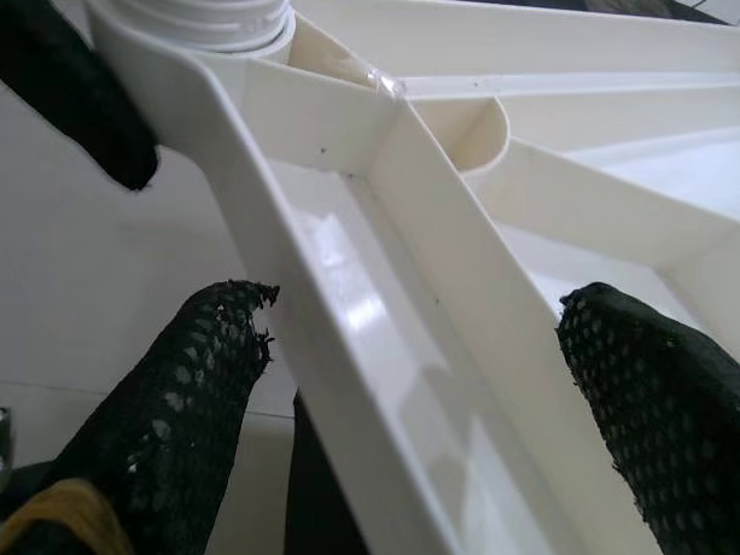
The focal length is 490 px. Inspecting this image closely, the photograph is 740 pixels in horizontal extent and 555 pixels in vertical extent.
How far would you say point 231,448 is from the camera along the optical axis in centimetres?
7.9

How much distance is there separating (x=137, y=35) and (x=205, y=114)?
0.026 m

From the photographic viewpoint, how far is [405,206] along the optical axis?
153 millimetres

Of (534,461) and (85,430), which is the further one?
(534,461)

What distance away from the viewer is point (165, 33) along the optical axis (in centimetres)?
11.5

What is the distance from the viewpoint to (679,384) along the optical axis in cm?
6.8

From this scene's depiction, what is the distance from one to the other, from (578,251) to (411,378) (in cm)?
10.3

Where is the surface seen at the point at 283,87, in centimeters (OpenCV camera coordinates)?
(-2.4, -5.1, 13.2)

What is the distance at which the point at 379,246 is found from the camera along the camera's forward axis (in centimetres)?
14.8

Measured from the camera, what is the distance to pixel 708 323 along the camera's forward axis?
203mm

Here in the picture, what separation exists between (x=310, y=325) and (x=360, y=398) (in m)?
0.018

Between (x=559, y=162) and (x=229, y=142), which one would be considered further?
(x=559, y=162)

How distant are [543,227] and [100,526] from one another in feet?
0.551

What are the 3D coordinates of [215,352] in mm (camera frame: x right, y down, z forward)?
(-24, 12, 75)

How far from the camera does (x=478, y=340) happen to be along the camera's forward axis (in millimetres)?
135

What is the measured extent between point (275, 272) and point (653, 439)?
0.073 metres

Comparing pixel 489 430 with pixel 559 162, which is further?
pixel 559 162

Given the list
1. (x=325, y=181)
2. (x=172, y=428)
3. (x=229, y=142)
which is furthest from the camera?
(x=325, y=181)

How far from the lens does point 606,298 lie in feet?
0.293

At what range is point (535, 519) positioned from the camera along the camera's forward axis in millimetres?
114

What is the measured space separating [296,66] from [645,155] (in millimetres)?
187

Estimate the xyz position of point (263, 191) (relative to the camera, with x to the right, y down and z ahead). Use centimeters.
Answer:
(-2.2, -1.8, 10.1)

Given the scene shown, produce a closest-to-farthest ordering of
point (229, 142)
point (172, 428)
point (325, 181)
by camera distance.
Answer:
point (172, 428)
point (229, 142)
point (325, 181)
